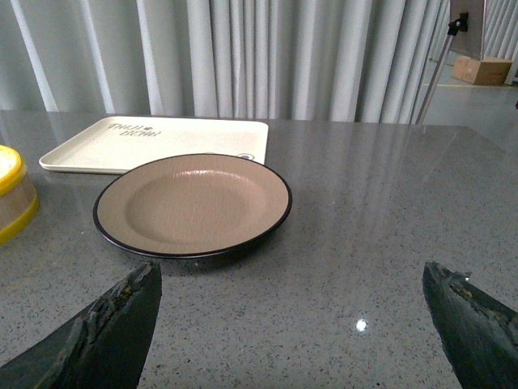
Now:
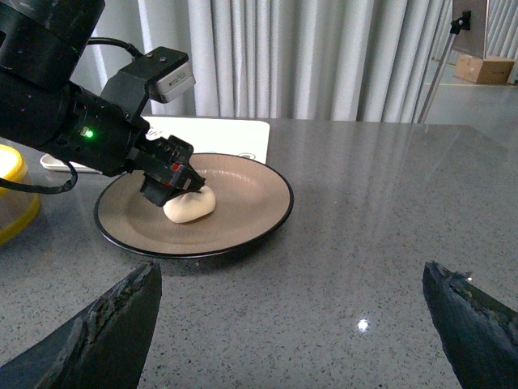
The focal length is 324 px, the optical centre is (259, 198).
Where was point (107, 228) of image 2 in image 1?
[106, 229]
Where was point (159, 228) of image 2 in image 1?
[158, 229]
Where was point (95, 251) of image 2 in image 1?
[94, 251]
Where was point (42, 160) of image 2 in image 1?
[41, 161]
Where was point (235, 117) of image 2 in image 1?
[233, 117]
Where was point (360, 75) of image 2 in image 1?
[358, 76]
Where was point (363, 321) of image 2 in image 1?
[360, 320]
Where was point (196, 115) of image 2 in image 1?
[195, 116]
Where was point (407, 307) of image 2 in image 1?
[405, 307]
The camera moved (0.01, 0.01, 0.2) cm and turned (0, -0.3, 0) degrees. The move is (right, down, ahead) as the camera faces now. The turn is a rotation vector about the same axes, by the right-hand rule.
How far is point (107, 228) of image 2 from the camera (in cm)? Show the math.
Match in image 1: (106, 229)
Lens distortion: small
With the camera's turn undone = (106, 229) rotated by (0, 0.3, 0) degrees = (108, 229)
Disparity in x = 108 - 107 = 1 px, too small to triangulate
Estimated depth ≈ 30.7 cm
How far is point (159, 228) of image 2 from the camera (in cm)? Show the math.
Match in image 1: (158, 229)
Lens distortion: small
With the camera's turn undone = (158, 229) rotated by (0, 0.3, 0) degrees = (160, 229)
Disparity in x = 160 - 159 = 1 px, too small to triangulate
Estimated depth ≈ 34.9 cm
